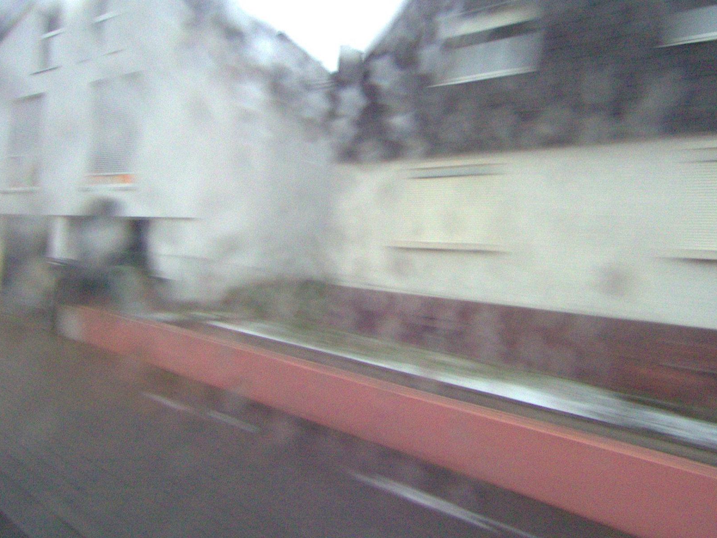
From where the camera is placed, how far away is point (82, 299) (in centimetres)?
647

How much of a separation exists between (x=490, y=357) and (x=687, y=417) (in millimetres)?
2663

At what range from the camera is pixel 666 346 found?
539cm

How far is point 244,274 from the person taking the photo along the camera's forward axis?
9.11 meters

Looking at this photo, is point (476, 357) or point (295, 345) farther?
point (476, 357)

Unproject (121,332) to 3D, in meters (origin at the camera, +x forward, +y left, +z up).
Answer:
(5.48, 3.01, -0.78)

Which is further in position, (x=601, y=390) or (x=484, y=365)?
(x=484, y=365)

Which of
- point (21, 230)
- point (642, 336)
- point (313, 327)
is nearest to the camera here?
point (642, 336)

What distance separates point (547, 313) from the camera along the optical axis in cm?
606

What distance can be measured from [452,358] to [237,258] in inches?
195

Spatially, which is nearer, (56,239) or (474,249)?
(474,249)

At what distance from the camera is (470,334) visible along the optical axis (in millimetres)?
6579

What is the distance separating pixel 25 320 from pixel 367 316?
19.3ft

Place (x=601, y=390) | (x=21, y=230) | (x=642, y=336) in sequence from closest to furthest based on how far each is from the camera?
(x=601, y=390)
(x=642, y=336)
(x=21, y=230)

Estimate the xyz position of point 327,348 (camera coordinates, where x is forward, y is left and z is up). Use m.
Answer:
(5.74, 0.41, -1.00)

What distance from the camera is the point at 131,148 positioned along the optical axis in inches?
356

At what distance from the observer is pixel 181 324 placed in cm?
620

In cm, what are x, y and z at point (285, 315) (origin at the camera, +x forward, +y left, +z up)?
(826, 139, -85)

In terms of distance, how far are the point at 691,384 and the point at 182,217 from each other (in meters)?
7.71

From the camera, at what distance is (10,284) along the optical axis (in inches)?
467

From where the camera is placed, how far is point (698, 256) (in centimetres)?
525

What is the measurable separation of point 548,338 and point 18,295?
42.4 feet

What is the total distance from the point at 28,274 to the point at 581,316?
1293cm
